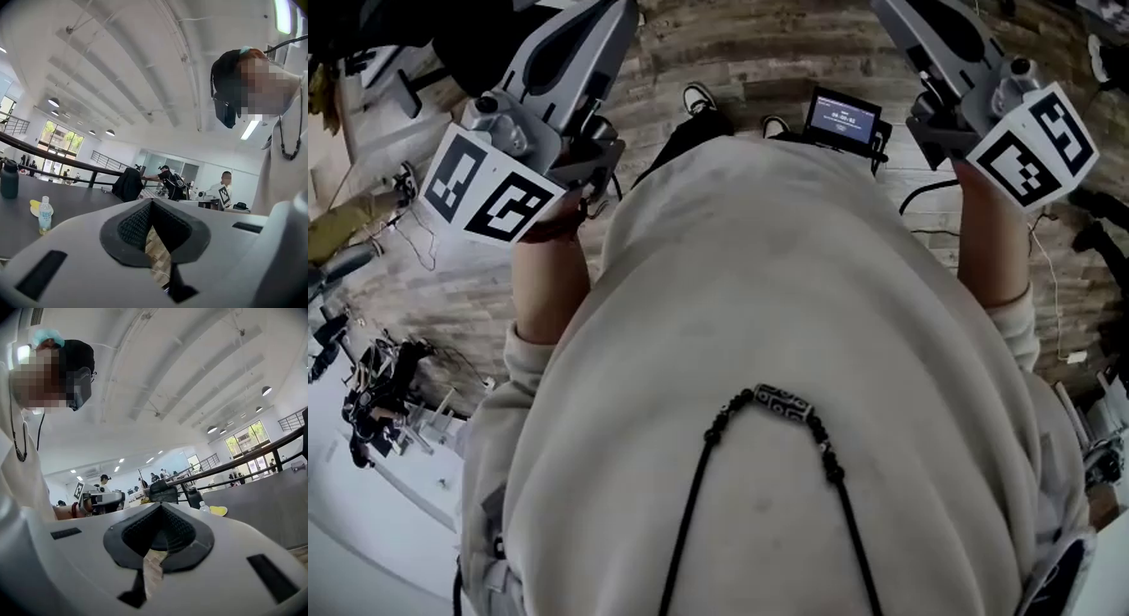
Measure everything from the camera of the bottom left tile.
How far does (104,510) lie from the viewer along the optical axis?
22.5 centimetres

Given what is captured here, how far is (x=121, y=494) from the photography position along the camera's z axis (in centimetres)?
22.4

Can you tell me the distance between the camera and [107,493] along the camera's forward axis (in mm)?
220

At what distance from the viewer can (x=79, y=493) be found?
0.218 metres

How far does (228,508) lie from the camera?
0.423 meters

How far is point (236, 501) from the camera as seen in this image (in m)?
0.422

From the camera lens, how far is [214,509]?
0.484 meters

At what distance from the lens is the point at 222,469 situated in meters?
0.569

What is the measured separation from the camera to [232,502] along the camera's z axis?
43.7 cm
